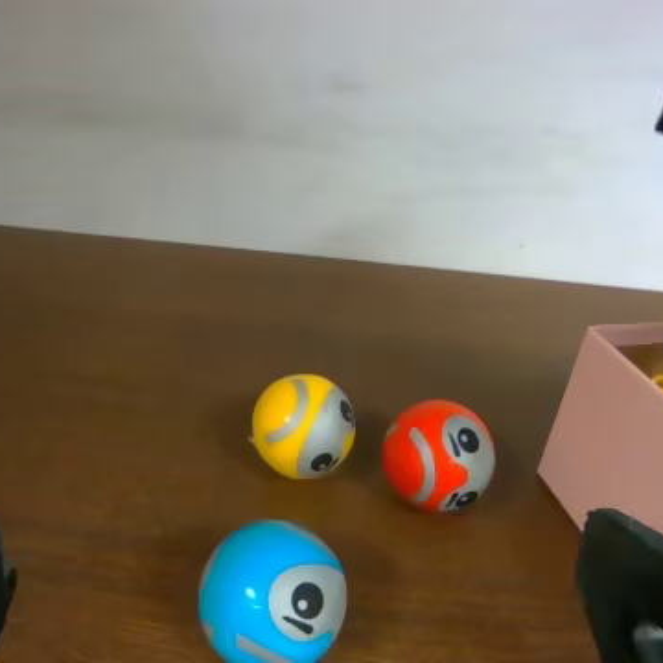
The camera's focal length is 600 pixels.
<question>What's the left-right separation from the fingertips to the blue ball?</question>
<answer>1.0 cm to the left.</answer>
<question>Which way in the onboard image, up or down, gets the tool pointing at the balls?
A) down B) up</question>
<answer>A)</answer>
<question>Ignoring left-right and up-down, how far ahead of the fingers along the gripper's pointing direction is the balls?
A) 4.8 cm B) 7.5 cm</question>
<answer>B)</answer>
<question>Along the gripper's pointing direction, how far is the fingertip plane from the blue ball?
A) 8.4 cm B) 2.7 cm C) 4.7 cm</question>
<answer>A)</answer>
